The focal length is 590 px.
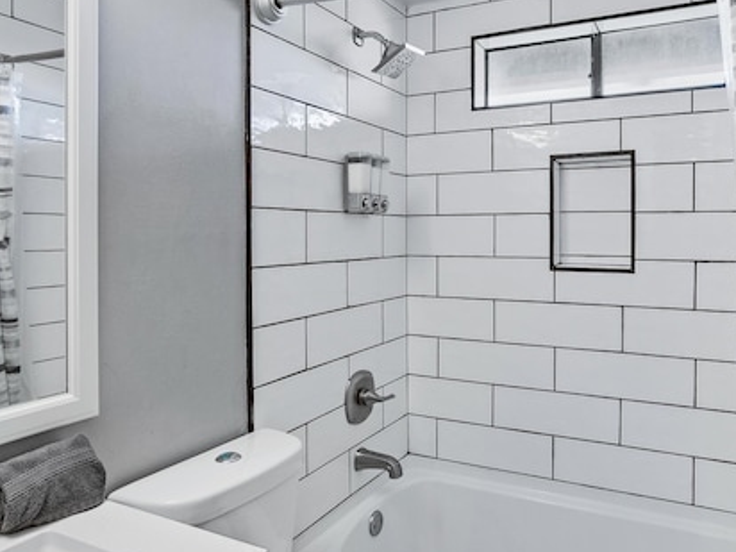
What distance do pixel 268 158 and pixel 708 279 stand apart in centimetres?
144

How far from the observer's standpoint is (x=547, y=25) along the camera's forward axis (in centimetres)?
204

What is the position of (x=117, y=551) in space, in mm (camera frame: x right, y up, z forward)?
(-406, -448, 1049)

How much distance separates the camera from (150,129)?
134 centimetres

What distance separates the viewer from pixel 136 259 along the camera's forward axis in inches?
52.4

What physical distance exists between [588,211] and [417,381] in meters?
0.96

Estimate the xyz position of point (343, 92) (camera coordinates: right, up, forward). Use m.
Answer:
(-0.08, 0.62, 1.96)

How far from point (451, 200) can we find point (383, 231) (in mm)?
302

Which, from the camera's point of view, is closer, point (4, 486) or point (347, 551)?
point (4, 486)

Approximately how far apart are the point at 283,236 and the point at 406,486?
108cm

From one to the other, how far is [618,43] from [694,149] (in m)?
0.49

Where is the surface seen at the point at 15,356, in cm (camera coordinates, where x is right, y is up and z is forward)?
(-63, -14, 115)

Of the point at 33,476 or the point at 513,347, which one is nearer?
the point at 33,476

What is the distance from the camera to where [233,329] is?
159 centimetres

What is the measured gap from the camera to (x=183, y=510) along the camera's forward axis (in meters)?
1.24

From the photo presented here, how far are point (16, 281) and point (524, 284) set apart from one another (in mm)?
1582

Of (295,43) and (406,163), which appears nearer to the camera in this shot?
(295,43)

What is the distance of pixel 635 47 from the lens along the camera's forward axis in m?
1.96

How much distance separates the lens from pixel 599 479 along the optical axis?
208 cm

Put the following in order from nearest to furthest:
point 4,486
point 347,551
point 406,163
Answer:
point 4,486 → point 347,551 → point 406,163

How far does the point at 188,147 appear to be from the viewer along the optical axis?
1.43 meters

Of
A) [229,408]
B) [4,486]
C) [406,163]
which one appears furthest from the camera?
[406,163]

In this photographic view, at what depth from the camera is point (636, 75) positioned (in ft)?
6.44
